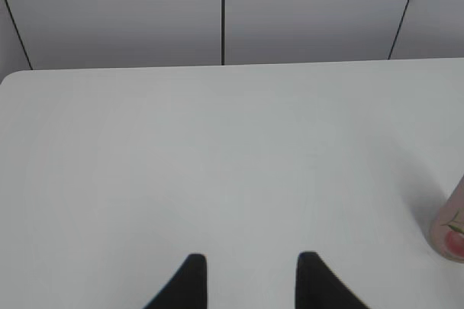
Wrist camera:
the bottle @ (459,234) side-to-side offset:
Right by 19.6 cm
the bottle @ (459,234) depth estimate:
35.5 cm
